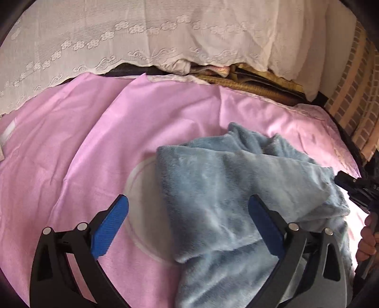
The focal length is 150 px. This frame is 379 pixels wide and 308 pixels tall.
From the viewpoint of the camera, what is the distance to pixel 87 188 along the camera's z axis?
6.17 inches

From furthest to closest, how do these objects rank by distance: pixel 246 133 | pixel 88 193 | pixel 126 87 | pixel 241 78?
pixel 241 78, pixel 126 87, pixel 246 133, pixel 88 193

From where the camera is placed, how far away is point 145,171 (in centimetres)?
19.1

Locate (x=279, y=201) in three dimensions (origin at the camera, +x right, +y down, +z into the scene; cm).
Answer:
(11.6, 5.7, 15.1)

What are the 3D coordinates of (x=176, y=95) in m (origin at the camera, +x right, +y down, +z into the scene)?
(-0.029, -0.150, 0.342)

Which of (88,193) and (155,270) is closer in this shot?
(155,270)

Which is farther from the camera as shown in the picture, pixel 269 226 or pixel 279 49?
pixel 279 49

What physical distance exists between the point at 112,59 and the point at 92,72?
88 mm

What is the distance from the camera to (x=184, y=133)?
0.261 m

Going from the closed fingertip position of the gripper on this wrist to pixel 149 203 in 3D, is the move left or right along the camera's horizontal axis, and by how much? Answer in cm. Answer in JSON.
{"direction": "left", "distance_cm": 4.5}

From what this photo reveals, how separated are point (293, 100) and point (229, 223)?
0.748 meters

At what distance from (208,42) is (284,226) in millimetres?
548

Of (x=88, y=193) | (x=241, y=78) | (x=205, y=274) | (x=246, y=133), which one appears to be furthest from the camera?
(x=241, y=78)

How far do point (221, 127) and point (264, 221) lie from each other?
0.240 metres

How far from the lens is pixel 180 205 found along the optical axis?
136 mm

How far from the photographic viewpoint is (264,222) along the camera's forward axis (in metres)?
0.078

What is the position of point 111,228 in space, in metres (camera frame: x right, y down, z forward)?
(-0.052, 0.048, 0.079)

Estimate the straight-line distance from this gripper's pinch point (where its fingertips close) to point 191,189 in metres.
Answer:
0.019

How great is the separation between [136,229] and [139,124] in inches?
7.50

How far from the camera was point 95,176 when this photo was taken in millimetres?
171

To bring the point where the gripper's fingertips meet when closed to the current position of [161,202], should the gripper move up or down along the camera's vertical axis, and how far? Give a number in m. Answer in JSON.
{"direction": "down", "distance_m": 0.021}

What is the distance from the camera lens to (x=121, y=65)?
1.399ft

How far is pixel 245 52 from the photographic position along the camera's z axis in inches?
16.11

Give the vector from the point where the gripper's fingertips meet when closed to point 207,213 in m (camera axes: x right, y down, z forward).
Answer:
(0.019, 0.020, 0.000)

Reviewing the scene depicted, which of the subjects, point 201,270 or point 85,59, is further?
point 85,59

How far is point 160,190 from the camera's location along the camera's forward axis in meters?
0.175

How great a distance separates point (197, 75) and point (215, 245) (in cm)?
55.7
